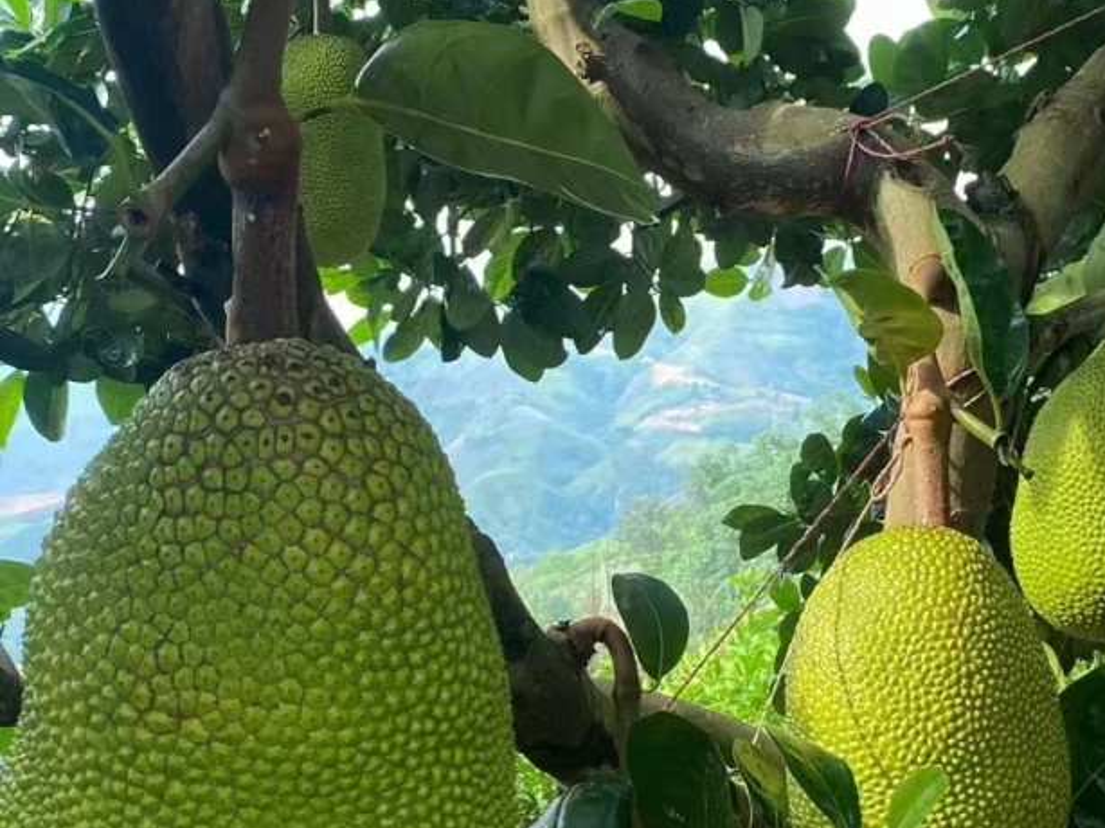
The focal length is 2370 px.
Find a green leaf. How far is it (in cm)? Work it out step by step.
Pixel: (501, 114)
Opposite edges: (378, 53), (652, 191)
Apparent size = √((652 - 378)² + (191 - 53)²) = 307 px
Actual size ≈ 17.4 cm
Depth = focal length × actual size / apparent size = 2370 × 17.4 / 307 = 134.3 cm
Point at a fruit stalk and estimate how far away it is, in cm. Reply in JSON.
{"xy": [261, 98], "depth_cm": 121.8}
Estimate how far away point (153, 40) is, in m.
1.36
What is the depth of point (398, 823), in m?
1.27
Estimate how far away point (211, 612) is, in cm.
126.1
